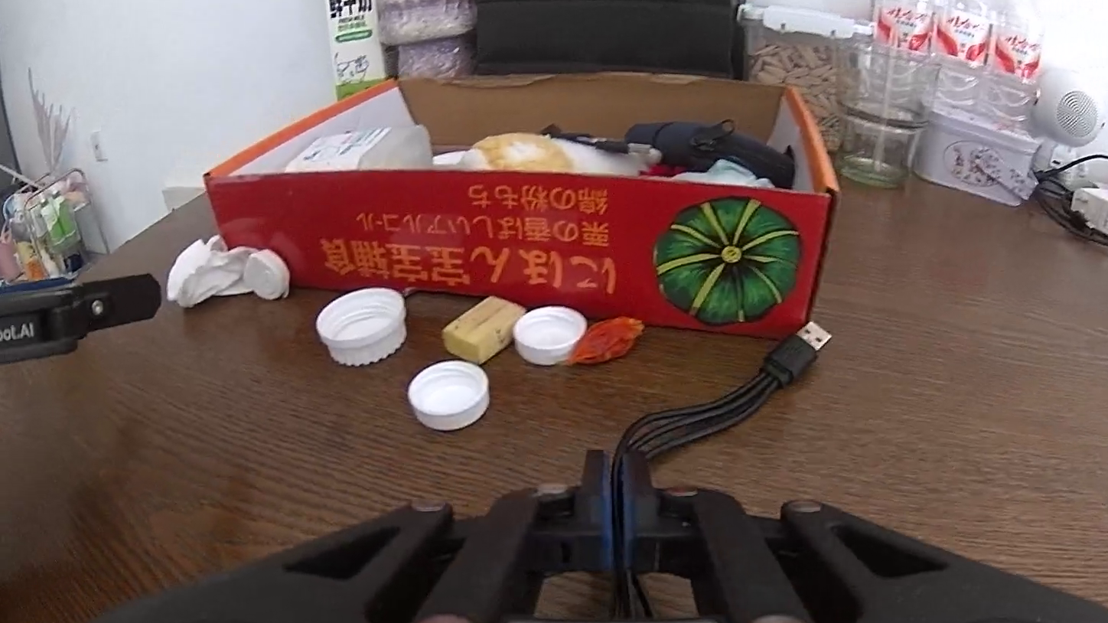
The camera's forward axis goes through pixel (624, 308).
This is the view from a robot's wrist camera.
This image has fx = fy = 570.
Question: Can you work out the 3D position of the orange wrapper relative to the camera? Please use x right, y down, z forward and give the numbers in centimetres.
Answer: -0.3, 0.5, 23.4

